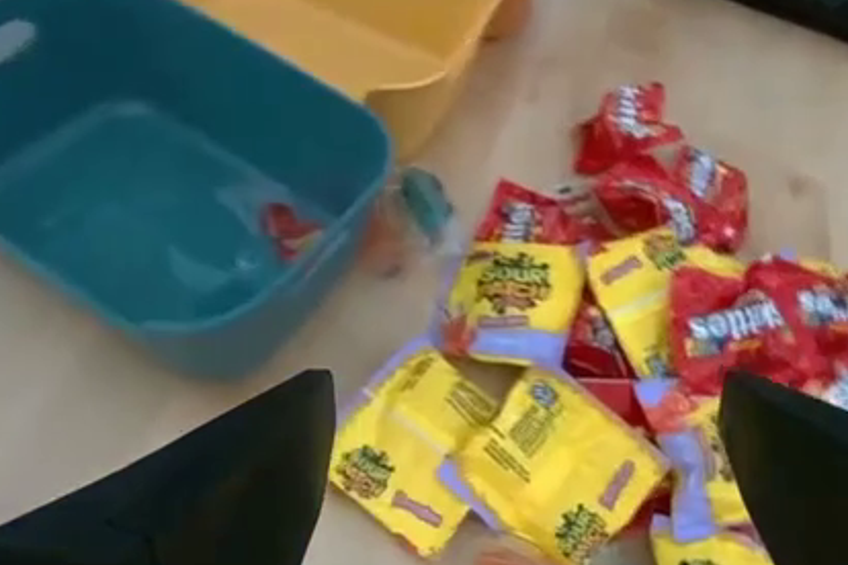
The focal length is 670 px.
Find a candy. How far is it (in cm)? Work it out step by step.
Location: (420, 410)
Edges: (368, 510), (471, 385)
Span in the image = sqrt((471 - 368)^2 + (510 - 385)^2) = 162 px
True span: about 7.3 cm
Depth = focal length * true span / span in the image = 670 * 7.3 / 162 = 30.2 cm
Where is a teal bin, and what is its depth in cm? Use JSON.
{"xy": [78, 113], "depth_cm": 36.2}
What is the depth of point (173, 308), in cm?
32.2
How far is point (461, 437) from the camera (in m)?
0.307
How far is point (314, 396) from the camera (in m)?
0.095
